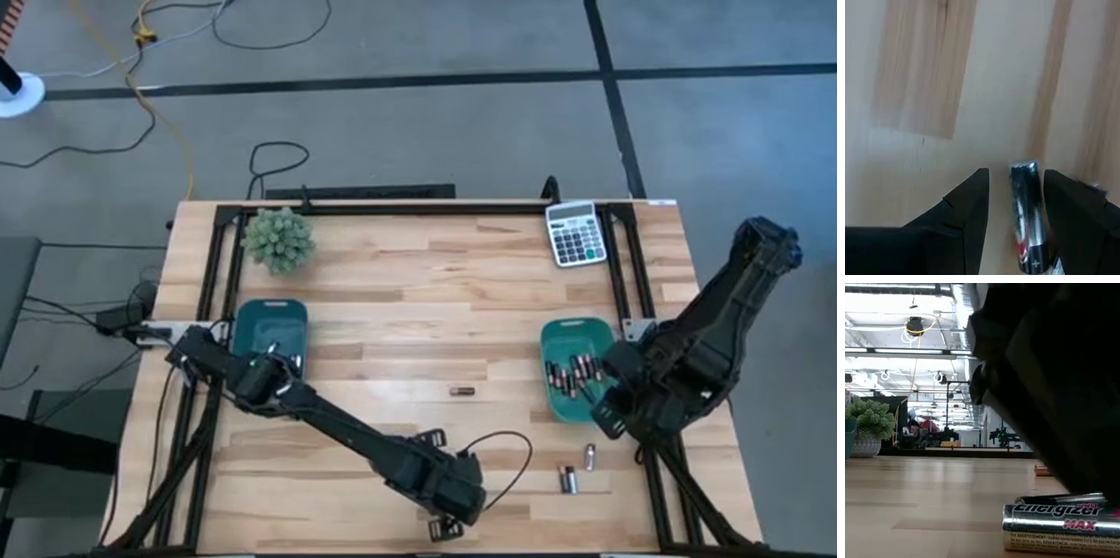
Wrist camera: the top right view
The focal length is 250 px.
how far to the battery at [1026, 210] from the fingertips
~1.2 cm.
